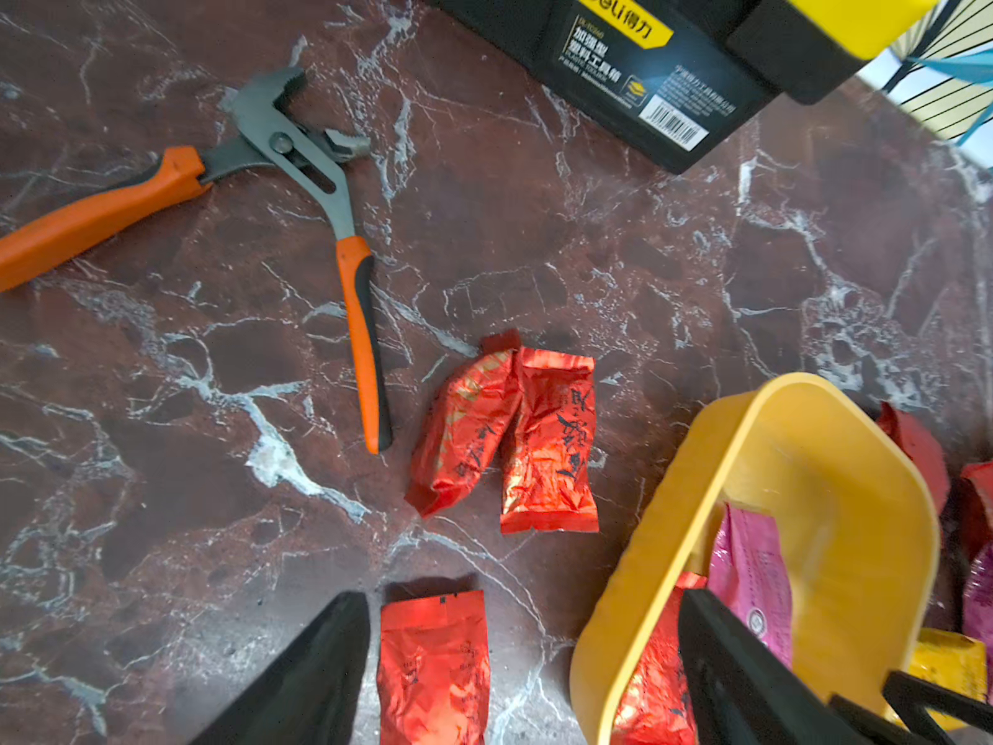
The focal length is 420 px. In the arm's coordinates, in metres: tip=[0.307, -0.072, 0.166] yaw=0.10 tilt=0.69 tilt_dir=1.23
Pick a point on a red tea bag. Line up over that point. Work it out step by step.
Red tea bag: at (434, 663)
Spot straight below the gripper: (445, 516)
Gap right in the image ≈ 0.000 m
Gap up in the image ≈ -0.070 m
Image right, in the arm's axes = (cos(yaw), sin(yaw)) = (cos(0.10), sin(0.10)) = (0.995, 0.100)
Image up, in the arm's axes = (-sin(yaw), cos(yaw)) = (-0.100, 0.995)
Move = gap right × image right + gap up × image up = 0.000 × (0.995, 0.100) + (-0.070) × (-0.100, 0.995) = (0.007, -0.070) m
Target = tip + move = (0.307, -0.072) + (0.007, -0.070) = (0.314, -0.142) m
Distance to move = √(0.007² + (-0.070)²) = 0.070 m
Lined up already (within 0.02 m)? 0.070 ≥ 0.02, so no
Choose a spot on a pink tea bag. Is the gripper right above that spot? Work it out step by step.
Pink tea bag: at (749, 575)
Spot straight below the gripper: (445, 516)
Gap right in the image ≈ 0.183 m
Gap up in the image ≈ -0.041 m
Image right, in the arm's axes = (cos(yaw), sin(yaw)) = (cos(0.10), sin(0.10)) = (0.995, 0.100)
Image up, in the arm's axes = (-sin(yaw), cos(yaw)) = (-0.100, 0.995)
Move = gap right × image right + gap up × image up = 0.183 × (0.995, 0.100) + (-0.041) × (-0.100, 0.995) = (0.186, -0.022) m
Target = tip + move = (0.307, -0.072) + (0.186, -0.022) = (0.493, -0.094) m
Distance to move = √(0.186² + (-0.022)²) = 0.187 m
Lined up (within 0.02 m)? 0.187 ≥ 0.02, so no
